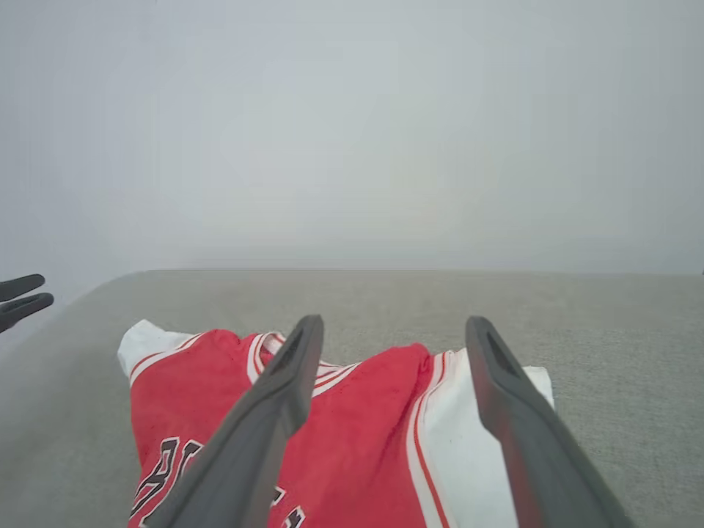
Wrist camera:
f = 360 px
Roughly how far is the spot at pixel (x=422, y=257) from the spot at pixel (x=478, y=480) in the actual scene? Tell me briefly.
Just about 42.6 centimeters.
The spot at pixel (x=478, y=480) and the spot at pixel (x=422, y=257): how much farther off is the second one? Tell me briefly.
I'd say 39.8 centimeters.
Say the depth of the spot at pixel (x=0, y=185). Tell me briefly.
Estimated at 91.8 centimeters.
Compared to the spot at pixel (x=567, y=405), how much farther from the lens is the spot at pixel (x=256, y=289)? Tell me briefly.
Roughly 25.0 centimeters.
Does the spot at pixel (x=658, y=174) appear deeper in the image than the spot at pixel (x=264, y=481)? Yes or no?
Yes
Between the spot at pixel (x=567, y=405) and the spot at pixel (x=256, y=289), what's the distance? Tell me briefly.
38.5 centimeters
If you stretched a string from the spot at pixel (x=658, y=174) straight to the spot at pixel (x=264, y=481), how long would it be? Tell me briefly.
Roughly 54.4 centimeters.
